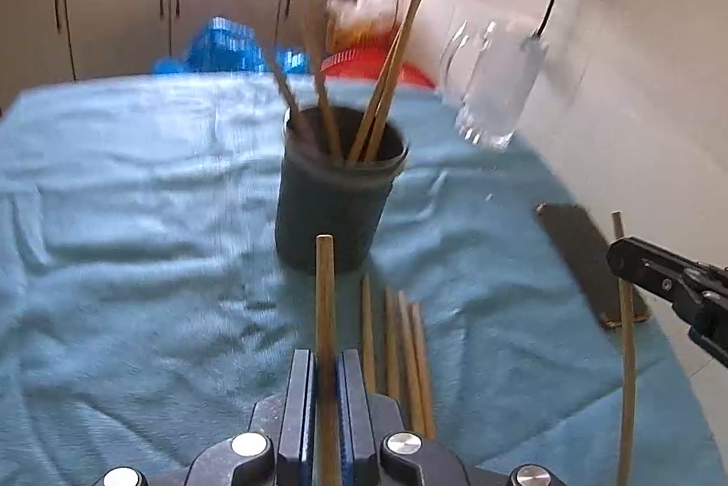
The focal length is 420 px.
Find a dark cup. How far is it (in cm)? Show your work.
Location: (324, 195)
Endpoints: (280, 183), (384, 205)
Apparent size = sqrt((384 - 280)^2 + (205 - 183)^2) = 106 px
Physical size: about 6.9 cm
Distance from the camera = focal length * physical size / apparent size = 420 * 6.9 / 106 = 27.3 cm
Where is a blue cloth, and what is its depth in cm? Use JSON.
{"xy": [102, 305], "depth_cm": 25.4}
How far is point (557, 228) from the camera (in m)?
0.394
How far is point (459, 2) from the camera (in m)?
0.826
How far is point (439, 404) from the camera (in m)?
0.249
